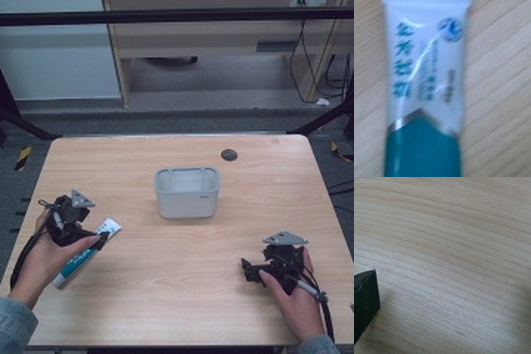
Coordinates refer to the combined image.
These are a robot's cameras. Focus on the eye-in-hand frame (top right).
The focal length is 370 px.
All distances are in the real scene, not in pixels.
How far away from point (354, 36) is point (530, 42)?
0.092 meters

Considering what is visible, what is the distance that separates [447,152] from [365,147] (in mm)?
43

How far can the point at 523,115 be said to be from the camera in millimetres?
186

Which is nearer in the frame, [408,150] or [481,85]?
[408,150]

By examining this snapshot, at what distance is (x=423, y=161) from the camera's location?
0.166 metres

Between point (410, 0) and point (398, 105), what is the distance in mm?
54

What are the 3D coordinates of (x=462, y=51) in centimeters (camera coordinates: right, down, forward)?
(0.9, -1.9, 18.3)

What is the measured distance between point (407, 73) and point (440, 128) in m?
0.030

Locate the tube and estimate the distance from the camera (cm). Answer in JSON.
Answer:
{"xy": [422, 120], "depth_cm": 17.1}

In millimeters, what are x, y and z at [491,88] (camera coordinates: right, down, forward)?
(23, 0, 188)

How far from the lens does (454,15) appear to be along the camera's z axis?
0.182 meters

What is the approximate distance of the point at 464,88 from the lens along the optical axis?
0.187 m

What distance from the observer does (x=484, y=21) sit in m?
0.195

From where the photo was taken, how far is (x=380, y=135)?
184 millimetres

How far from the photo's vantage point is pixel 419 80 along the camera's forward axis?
0.574ft

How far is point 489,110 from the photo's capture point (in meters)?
0.186
